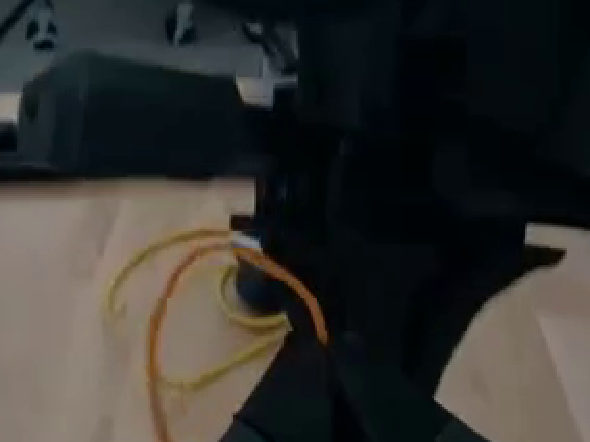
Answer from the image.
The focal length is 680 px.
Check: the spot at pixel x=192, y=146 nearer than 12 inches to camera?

Yes

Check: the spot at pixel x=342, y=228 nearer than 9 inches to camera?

Yes

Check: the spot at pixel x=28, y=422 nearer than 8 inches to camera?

No

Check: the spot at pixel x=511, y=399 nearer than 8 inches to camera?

No

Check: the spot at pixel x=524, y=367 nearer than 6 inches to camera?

No

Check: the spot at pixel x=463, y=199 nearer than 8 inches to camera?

Yes

